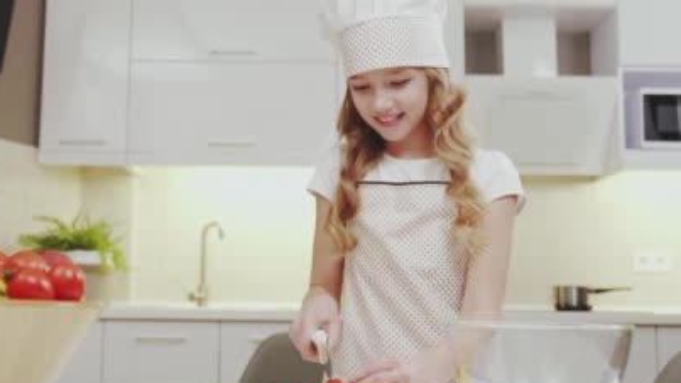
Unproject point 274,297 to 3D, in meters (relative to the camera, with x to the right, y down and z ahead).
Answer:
(-0.27, 0.43, 3.29)

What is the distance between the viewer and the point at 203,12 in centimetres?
308

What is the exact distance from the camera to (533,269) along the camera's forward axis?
329 centimetres

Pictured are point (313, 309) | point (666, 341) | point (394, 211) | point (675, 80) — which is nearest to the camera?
point (313, 309)

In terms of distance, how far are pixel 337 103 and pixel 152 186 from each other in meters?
0.85

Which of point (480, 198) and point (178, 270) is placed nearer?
point (480, 198)

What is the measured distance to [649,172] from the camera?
3330mm

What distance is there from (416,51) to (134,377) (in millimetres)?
1715

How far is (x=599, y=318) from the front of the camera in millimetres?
2762

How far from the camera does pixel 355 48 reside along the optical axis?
1389 mm

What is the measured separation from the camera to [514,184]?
4.80 feet

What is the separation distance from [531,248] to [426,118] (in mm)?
1872

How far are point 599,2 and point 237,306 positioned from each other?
1.77 metres

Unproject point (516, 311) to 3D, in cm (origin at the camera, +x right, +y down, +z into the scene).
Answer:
(60, 41, 282)

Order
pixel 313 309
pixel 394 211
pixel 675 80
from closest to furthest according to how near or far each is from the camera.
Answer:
pixel 313 309 → pixel 394 211 → pixel 675 80

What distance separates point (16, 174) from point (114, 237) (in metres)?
0.49

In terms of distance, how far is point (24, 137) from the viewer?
301cm

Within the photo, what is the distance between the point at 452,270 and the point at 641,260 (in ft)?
6.85

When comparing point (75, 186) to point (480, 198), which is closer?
point (480, 198)

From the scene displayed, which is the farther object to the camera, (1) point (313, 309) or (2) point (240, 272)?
(2) point (240, 272)

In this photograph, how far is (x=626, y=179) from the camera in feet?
10.9

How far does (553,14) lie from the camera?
3.21 m

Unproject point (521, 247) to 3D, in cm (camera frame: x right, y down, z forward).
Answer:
(72, 22, 330)
